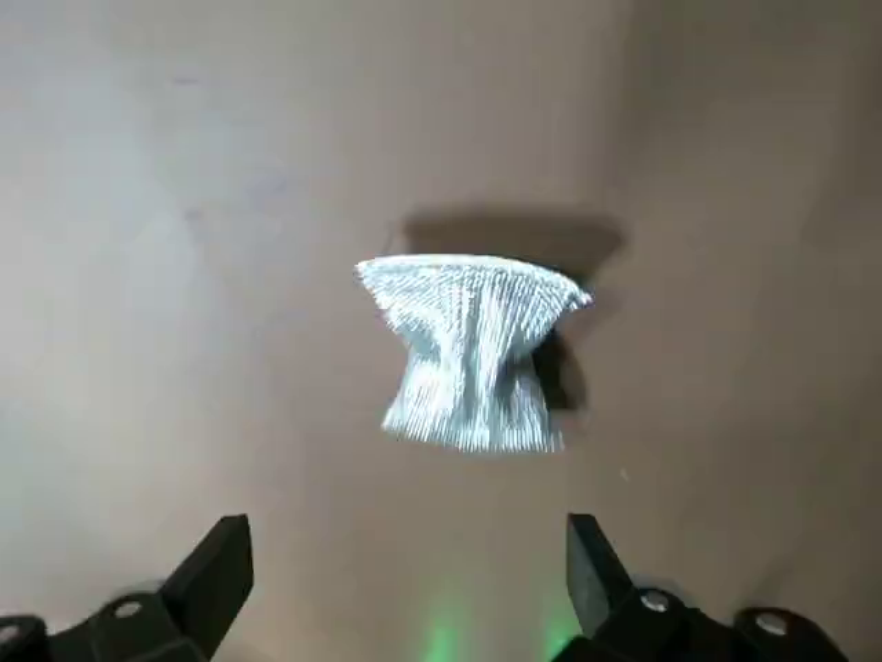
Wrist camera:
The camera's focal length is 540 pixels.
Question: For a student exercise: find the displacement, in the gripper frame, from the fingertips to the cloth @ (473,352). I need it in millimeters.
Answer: right: 22 / up: 35 / forward: 99

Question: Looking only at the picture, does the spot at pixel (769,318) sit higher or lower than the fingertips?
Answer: higher

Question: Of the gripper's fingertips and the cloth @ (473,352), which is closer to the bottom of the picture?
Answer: the gripper's fingertips

